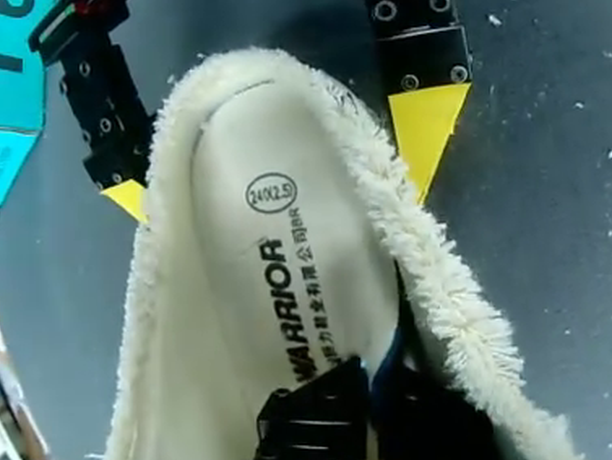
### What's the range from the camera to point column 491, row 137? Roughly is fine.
4in

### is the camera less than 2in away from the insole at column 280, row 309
no

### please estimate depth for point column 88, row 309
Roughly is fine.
7in

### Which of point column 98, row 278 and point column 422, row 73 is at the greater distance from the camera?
point column 98, row 278

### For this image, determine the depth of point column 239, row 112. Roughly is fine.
4in

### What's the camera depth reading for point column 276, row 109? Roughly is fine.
4in

